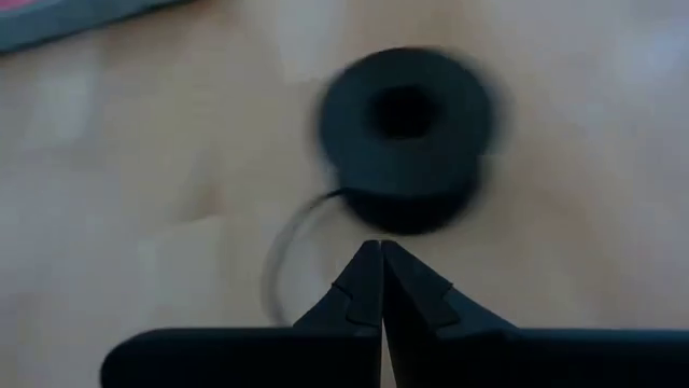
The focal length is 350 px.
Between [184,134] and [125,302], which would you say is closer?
[125,302]

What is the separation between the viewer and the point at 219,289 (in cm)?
14.6

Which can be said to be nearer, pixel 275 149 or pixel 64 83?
pixel 275 149

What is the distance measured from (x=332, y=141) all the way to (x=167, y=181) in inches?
3.87

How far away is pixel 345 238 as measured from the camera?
14.6 centimetres

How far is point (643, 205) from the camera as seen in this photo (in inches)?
5.09

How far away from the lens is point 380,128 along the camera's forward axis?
0.134 metres

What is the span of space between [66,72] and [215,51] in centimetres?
11.0

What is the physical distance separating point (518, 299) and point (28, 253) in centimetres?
22.4

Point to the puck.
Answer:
(405, 138)

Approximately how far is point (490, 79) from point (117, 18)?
256 millimetres

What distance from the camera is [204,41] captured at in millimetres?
222

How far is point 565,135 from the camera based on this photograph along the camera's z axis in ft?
0.487

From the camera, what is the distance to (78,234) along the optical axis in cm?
17.2

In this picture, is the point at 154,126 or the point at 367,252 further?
the point at 154,126

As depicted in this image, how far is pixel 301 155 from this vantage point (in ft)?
0.553

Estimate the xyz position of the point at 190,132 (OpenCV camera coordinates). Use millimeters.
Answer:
(-85, -35, 188)

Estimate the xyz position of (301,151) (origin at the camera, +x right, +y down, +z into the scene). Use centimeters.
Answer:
(-2.2, -2.2, 17.0)
